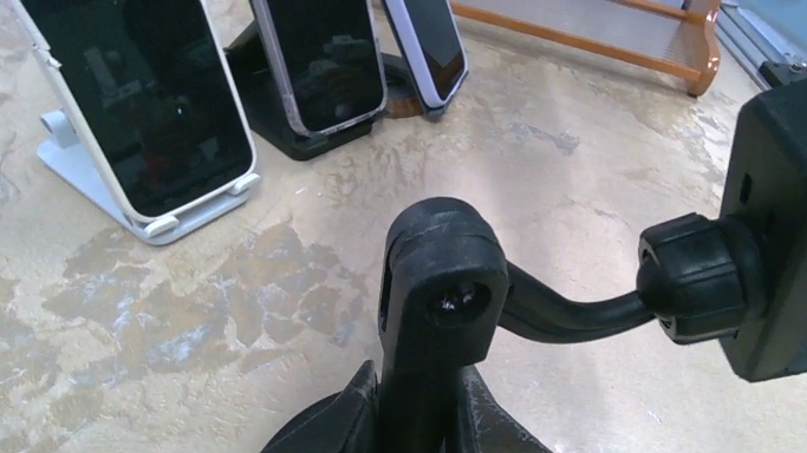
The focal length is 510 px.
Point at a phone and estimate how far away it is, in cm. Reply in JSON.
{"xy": [127, 52], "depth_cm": 21.6}
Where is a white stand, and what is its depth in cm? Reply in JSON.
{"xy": [64, 153], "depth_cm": 28.4}
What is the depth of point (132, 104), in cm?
22.4
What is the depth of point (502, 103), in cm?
42.5
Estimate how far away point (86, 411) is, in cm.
20.1
